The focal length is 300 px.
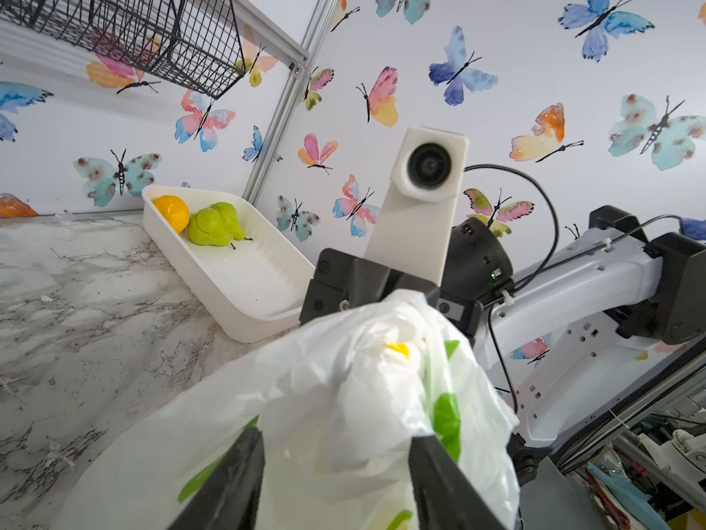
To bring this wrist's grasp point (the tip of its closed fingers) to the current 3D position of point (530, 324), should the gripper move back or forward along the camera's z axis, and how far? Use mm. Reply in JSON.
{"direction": "forward", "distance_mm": 187}

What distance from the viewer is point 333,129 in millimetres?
780

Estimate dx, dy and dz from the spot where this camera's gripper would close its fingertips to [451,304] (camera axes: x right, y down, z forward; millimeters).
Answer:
(76, -26, 123)

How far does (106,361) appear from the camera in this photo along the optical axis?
327 millimetres

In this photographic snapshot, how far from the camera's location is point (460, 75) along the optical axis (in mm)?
666

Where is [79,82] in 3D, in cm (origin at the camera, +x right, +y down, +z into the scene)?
(-39.6, -24.7, 40.6)

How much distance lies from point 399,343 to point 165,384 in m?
0.36

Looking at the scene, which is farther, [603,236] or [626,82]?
[626,82]

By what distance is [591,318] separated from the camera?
0.36 m

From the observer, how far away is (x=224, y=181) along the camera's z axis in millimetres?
779

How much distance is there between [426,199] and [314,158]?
0.72 metres

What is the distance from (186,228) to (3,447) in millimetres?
421

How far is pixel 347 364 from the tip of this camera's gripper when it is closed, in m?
0.02

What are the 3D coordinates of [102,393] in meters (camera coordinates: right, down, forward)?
(-0.272, 0.130, 0.301)

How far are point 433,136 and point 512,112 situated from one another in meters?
0.64

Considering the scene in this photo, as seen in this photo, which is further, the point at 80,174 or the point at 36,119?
the point at 80,174

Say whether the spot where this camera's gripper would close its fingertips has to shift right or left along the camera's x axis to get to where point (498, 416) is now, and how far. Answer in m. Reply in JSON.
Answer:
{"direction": "right", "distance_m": 0.063}

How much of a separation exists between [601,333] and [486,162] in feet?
1.44

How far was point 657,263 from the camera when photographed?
0.916ft

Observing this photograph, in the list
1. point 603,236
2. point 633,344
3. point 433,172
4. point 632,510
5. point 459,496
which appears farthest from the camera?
point 632,510

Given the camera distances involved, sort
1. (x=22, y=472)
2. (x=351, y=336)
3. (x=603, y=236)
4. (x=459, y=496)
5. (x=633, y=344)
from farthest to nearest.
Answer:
(x=633, y=344) > (x=603, y=236) > (x=22, y=472) > (x=351, y=336) > (x=459, y=496)

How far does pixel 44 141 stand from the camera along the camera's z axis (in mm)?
405

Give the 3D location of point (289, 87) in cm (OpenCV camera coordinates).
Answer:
(-16.8, -43.4, 77.3)

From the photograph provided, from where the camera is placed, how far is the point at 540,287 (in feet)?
0.94

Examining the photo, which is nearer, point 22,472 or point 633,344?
point 22,472

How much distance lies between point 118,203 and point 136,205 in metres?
0.04

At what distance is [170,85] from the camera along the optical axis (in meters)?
0.52
